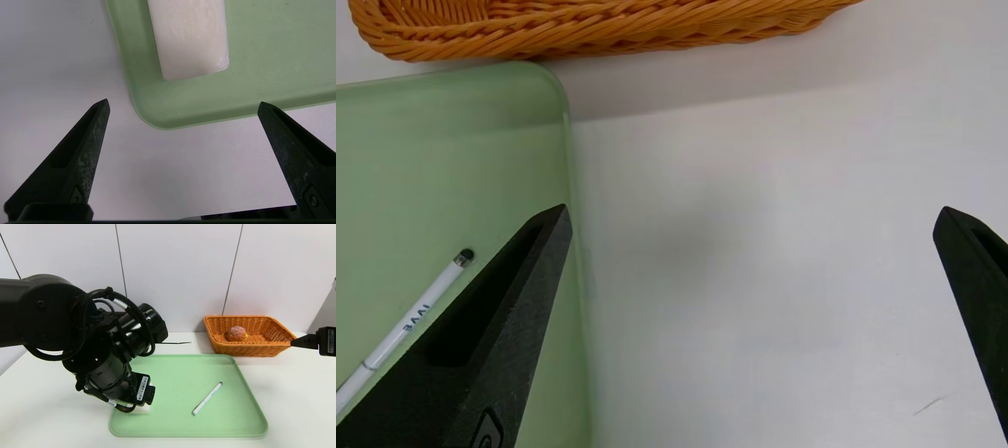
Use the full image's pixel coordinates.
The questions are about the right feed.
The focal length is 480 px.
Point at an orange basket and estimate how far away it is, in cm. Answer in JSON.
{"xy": [587, 19], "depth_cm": 23.9}
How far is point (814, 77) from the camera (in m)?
0.32
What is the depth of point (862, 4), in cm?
32.6
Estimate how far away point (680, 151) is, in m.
0.32
